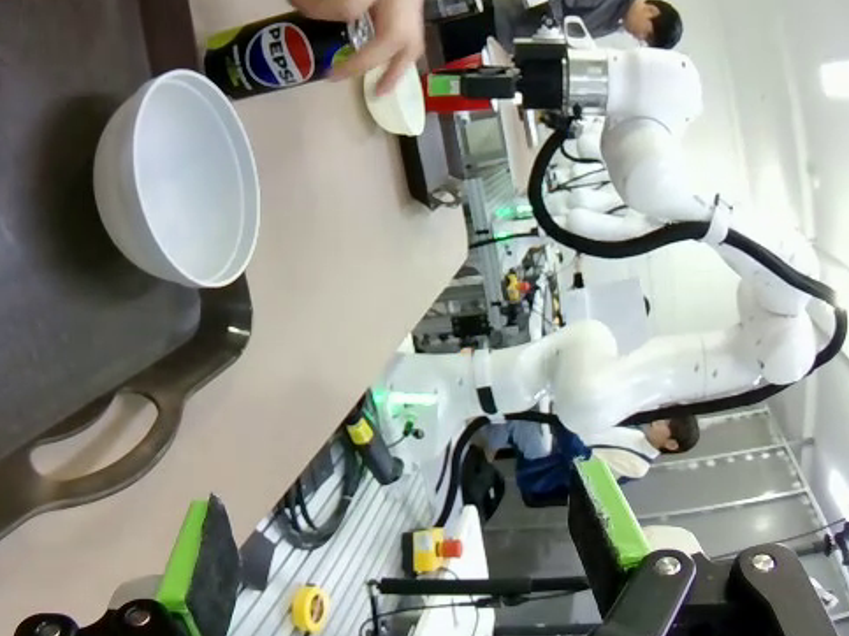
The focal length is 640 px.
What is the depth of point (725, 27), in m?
4.195
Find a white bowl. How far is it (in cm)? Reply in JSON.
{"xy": [174, 162], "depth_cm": 36.0}
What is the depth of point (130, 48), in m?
0.360
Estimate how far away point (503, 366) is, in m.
1.045
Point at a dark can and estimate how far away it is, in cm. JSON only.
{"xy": [289, 51], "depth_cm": 40.5}
